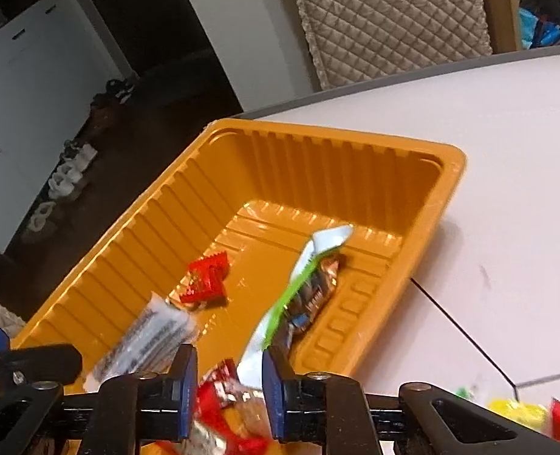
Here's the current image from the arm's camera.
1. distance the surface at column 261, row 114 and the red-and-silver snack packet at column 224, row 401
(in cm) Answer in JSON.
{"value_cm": 34.2}
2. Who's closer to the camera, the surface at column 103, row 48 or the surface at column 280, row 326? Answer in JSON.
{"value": "surface at column 280, row 326"}
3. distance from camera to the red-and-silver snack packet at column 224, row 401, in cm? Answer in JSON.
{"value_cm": 24.9}
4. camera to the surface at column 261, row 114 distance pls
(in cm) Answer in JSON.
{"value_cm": 50.3}
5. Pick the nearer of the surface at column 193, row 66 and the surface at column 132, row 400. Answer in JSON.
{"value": "surface at column 132, row 400"}
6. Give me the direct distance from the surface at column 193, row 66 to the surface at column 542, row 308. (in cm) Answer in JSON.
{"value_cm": 277.8}
